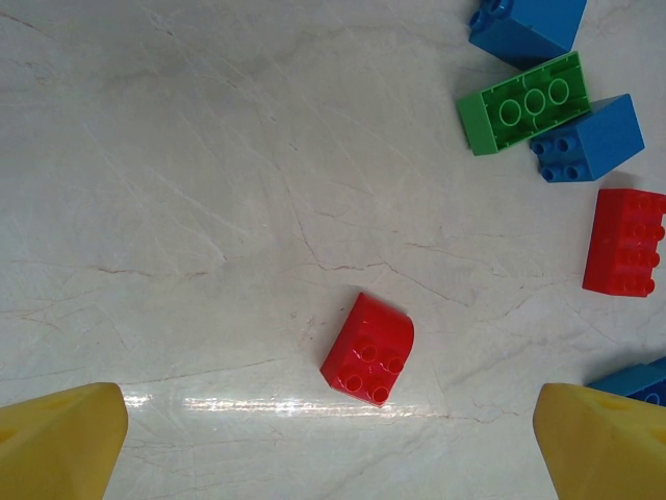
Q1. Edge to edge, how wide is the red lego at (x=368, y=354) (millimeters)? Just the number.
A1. 35

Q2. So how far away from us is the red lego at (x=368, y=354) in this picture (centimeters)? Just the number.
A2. 19.8

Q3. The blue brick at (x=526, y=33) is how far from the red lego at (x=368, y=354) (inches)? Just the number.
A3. 6.8

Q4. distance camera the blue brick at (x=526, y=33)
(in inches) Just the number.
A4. 7.6

